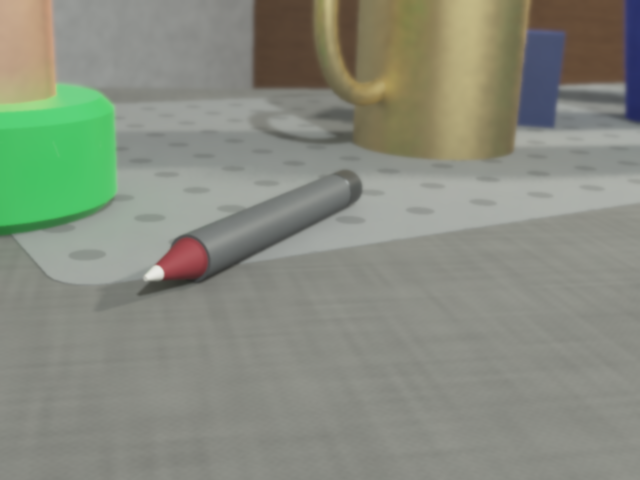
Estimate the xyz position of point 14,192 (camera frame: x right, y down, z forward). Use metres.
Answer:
(-0.085, -0.013, 0.233)

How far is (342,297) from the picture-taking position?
20.1 cm

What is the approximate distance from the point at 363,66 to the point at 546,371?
24.2 centimetres

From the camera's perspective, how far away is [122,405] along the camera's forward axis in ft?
0.48

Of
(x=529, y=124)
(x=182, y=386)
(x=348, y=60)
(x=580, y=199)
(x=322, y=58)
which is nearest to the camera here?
(x=182, y=386)

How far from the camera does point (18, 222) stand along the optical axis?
9.29 inches

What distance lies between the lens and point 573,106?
1.867 ft

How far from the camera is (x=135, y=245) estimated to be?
23.4cm

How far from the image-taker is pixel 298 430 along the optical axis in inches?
5.51

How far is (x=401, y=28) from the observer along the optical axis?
1.181 ft

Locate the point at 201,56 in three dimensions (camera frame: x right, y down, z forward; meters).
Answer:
(-0.554, -0.857, 3.914)

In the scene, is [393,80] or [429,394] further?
[393,80]

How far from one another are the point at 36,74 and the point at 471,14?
0.19 metres

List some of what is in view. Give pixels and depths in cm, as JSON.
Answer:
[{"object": "marker", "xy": [255, 228], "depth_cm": 22.2}]

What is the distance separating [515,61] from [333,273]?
0.645ft

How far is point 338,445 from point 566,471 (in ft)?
0.12

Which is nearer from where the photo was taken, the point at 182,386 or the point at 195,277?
the point at 182,386

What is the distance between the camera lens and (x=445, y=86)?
36.0 centimetres
